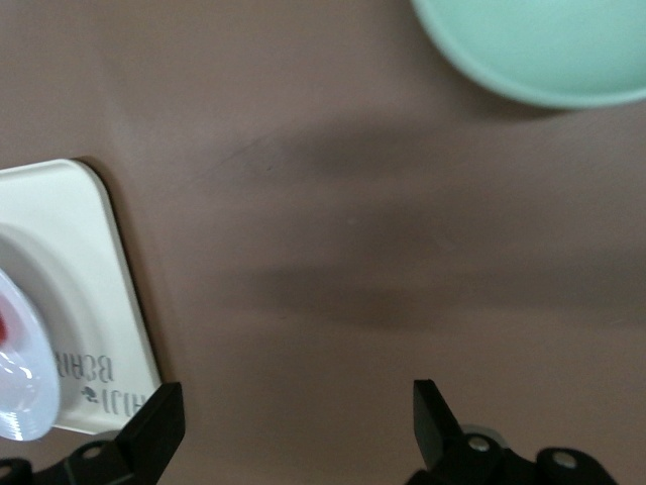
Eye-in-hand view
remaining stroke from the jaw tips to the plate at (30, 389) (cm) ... 25.0
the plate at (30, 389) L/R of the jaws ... left
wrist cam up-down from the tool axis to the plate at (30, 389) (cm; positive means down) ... 12.9
